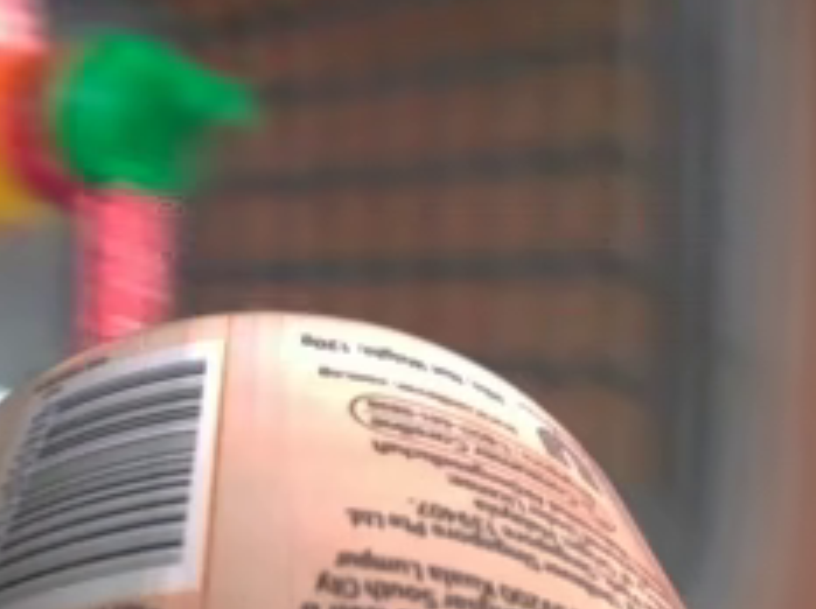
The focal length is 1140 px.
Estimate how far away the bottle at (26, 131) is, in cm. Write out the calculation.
Physical size ≈ 4.5 cm
Endpoints: (15, 49), (38, 216)
Size in the image = √((38 - 15)² + (216 - 49)²) = 169 px
Depth = focal length · physical size / size in the image = 1140 · 4.5 / 169 = 30.4 cm
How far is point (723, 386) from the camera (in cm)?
33.8
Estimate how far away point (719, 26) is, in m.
0.326
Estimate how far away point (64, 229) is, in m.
0.442
